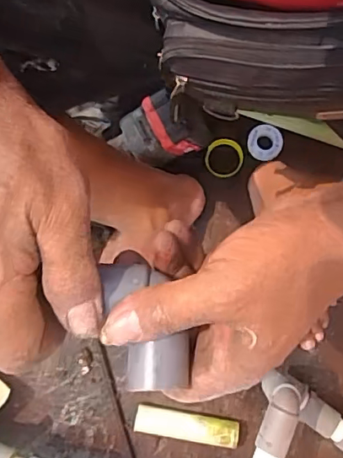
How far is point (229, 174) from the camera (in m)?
0.748
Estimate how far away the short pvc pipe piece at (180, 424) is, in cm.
68.0
